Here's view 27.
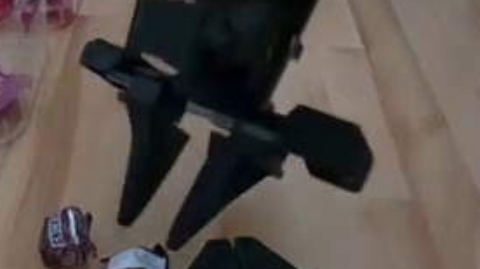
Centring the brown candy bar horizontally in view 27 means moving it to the right.
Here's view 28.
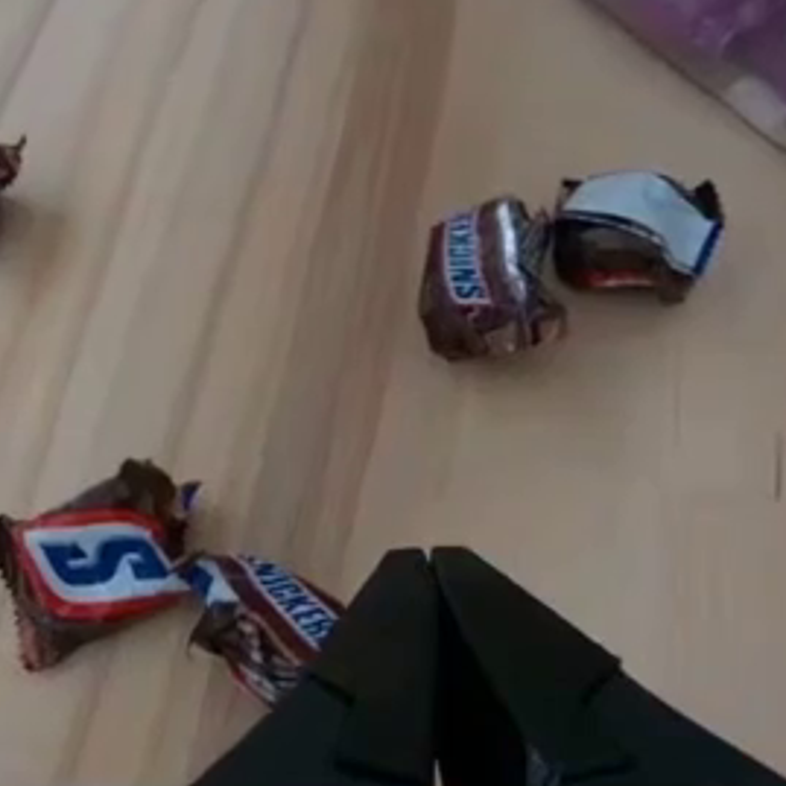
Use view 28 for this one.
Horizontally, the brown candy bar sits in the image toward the right.
